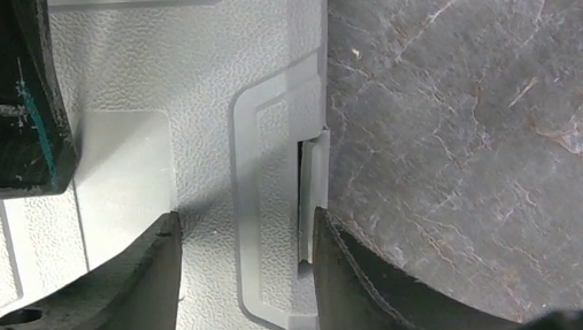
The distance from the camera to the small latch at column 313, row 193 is 152 millimetres.
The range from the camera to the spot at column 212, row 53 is 130 millimetres.
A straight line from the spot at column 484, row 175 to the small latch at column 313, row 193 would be 78 millimetres long.
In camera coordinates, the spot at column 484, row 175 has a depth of 193 millimetres.
